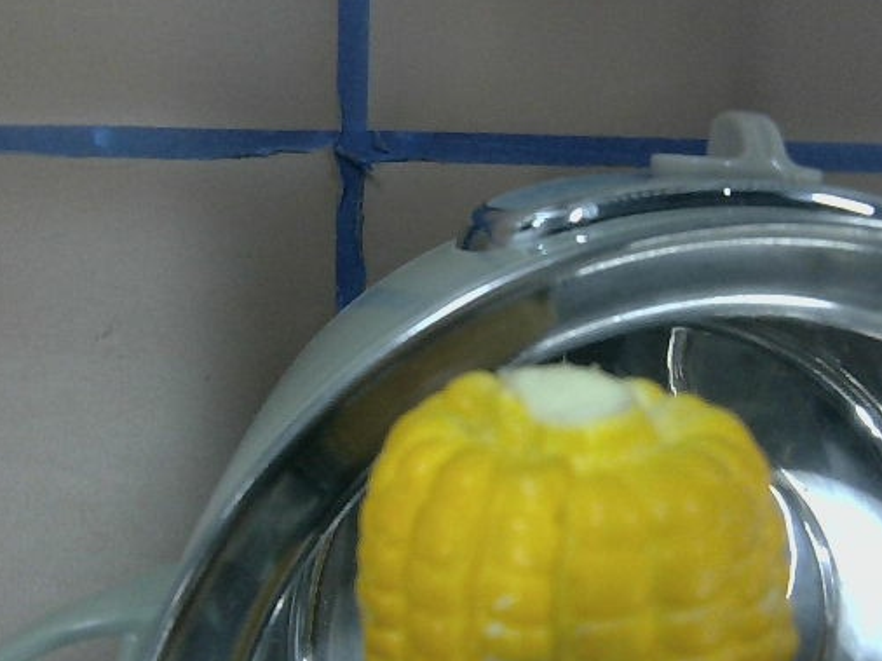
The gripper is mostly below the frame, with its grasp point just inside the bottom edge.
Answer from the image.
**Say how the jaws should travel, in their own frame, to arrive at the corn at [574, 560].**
Right: 0.1 cm, up: 3.6 cm, back: 5.5 cm

